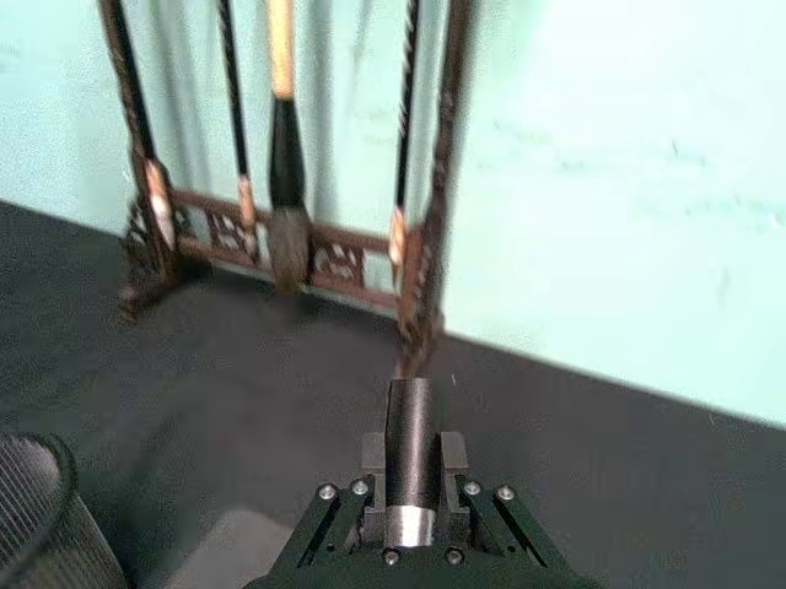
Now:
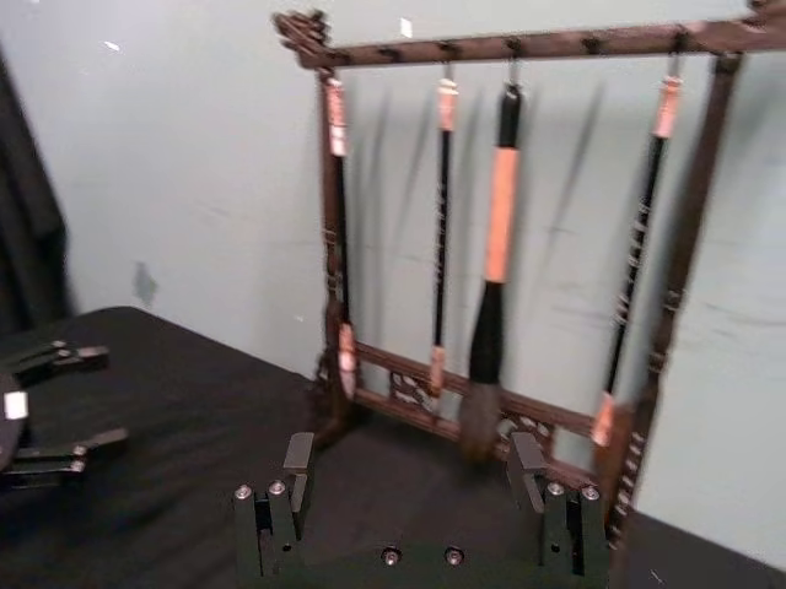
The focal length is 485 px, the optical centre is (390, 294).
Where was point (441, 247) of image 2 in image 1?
[231, 63]
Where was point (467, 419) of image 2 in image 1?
[274, 248]
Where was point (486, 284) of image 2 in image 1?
[276, 99]
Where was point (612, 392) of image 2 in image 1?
[402, 206]
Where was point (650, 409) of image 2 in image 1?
[438, 222]
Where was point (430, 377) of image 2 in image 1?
[242, 213]
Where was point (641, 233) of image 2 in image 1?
[412, 33]
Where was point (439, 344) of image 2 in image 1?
[245, 176]
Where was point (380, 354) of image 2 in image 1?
[195, 196]
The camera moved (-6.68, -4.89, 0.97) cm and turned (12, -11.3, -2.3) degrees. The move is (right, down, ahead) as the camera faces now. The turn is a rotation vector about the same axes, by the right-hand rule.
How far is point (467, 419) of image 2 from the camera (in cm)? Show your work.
Same point in image 1: (274, 248)
Lens distortion: small
Corrected for the turn = (274, 248) rotated by (-12, 11.3, 2.3) degrees = (372, 348)
Parallax in x = 372 − 467 = -95 px
Pixels from centre = 372 − 390 = -18 px
Depth = (focal length × move right − pixels from centre × move ahead) ÷ parallax = (485 × (-6.68) − (-18) × 0.97) ÷ (-95) = (-3239.8 − (-17.46)) ÷ (-95) = -3222.34 ÷ (-95) = 33.9 cm
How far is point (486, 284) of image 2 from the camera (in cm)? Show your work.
Same point in image 1: (276, 99)
Lens distortion: small
Corrected for the turn = (276, 99) rotated by (-12, 11.3, 2.3) degrees = (383, 211)
Parallax in x = 383 − 486 = -103 px
Pixels from centre = 383 − 390 = -7 px
Depth = (focal length × move right − pixels from centre × move ahead) ÷ parallax = (485 × (-6.68) − (-7) × 0.97) ÷ (-103) = (-3239.8 − (-6.79)) ÷ (-103) = -3233.01 ÷ (-103) = 31.4 cm
